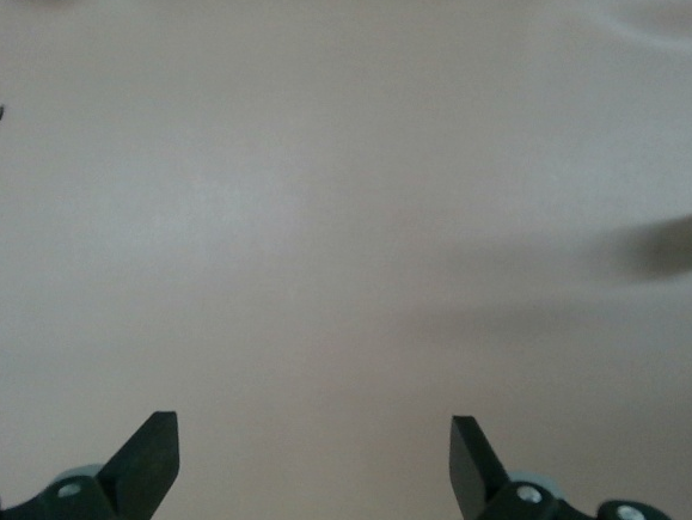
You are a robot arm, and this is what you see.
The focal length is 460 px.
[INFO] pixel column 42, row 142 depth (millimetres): 644
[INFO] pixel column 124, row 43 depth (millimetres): 633
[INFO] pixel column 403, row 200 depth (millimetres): 635
